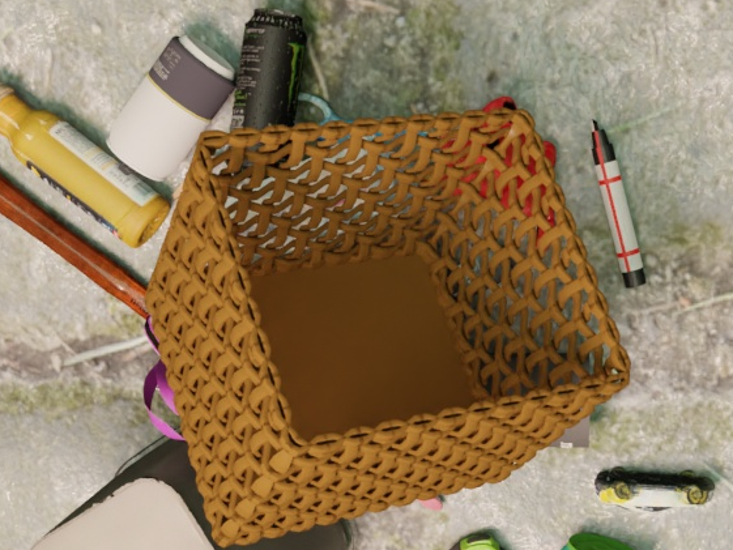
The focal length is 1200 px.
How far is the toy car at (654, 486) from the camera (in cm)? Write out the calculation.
Edge pixels: (594, 486), (711, 493)
Physical size across the line of sight ≈ 10.4 cm
Apparent size = √((711 − 594)² + (493 − 486)²) = 117 px
Depth = focal length × physical size ÷ apparent size = 1200 × 10.4 ÷ 117 = 106.7 cm
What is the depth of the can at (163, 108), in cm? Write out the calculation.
Edge pixels: (211, 51), (130, 168)
Physical size across the line of sight ≈ 12.2 cm
Apparent size = √((211 − 130)² + (168 − 51)²) = 142 px
Depth = focal length × physical size ÷ apparent size = 1200 × 12.2 ÷ 142 = 103.1 cm
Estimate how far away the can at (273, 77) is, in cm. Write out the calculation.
Edge pixels: (279, 9), (260, 129)
Physical size across the line of sight ≈ 10.2 cm
Apparent size = √((279 − 260)² + (129 − 9)²) = 121 px
Depth = focal length × physical size ÷ apparent size = 1200 × 10.2 ÷ 121 = 101.2 cm
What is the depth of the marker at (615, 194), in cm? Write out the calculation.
Edge pixels: (595, 121), (637, 287)
Physical size across the line of sight ≈ 14.6 cm
Apparent size = √((637 − 595)² + (287 − 121)²) = 171 px
Depth = focal length × physical size ÷ apparent size = 1200 × 14.6 ÷ 171 = 102.5 cm
